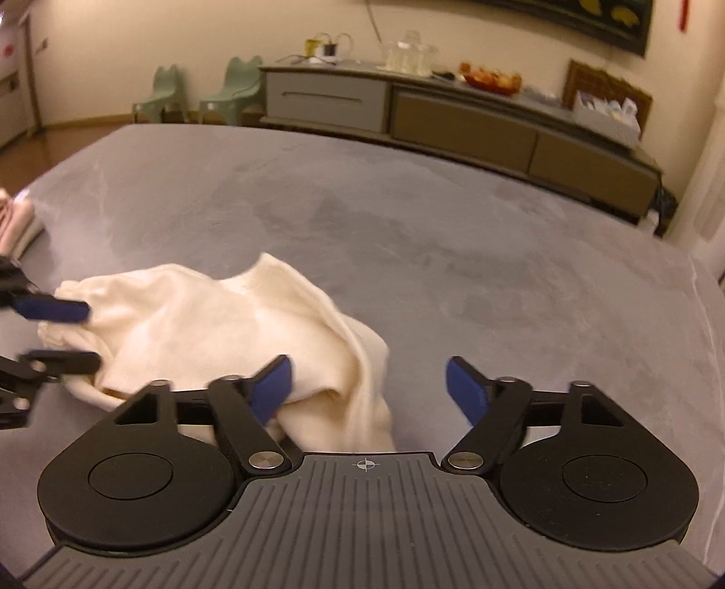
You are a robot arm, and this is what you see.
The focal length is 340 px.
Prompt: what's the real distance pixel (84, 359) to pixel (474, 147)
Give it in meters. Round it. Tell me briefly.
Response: Roughly 1.30 m in a straight line.

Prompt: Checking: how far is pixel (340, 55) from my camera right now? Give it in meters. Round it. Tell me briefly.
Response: 1.37 m or so.

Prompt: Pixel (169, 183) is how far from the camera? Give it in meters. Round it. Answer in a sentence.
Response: It's about 0.38 m away.

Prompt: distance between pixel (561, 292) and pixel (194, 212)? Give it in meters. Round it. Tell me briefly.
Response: roughly 0.38 m

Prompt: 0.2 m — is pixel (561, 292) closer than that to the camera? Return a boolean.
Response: False

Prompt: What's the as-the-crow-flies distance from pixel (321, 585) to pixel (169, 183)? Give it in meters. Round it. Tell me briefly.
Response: About 0.47 m, straight-line.

